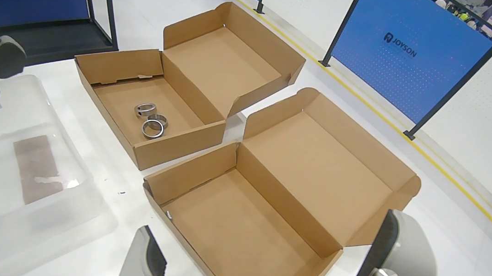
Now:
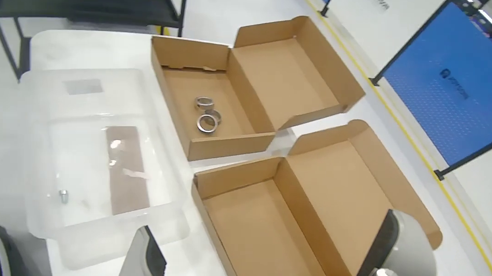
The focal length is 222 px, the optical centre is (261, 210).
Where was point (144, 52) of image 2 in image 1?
[73, 76]
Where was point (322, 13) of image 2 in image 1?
[258, 11]
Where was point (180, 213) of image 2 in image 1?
[141, 225]
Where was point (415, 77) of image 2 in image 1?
[361, 48]
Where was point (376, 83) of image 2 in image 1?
[326, 64]
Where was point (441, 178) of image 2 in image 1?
[411, 137]
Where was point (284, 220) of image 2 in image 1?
[256, 206]
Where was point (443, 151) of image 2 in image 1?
[406, 111]
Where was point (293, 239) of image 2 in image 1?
[270, 222]
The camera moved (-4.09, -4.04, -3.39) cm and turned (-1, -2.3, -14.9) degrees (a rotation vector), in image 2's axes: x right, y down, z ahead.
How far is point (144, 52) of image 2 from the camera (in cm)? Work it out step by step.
Match in image 1: (73, 76)
Lens distortion: too large to triangulate
Depth ≈ 56.3 cm
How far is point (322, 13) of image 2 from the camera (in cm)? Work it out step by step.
Match in image 1: (258, 11)
Lens distortion: too large to triangulate
Depth ≈ 315.2 cm
